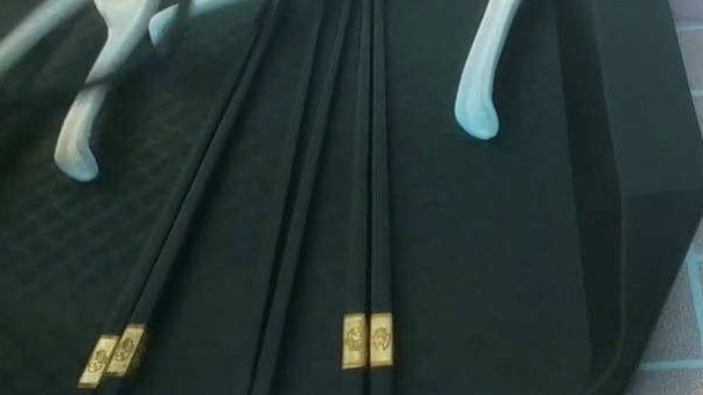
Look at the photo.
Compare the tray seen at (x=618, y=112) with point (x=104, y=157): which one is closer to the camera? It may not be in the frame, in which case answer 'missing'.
tray seen at (x=618, y=112)
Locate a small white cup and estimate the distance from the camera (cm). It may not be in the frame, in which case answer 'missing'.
missing
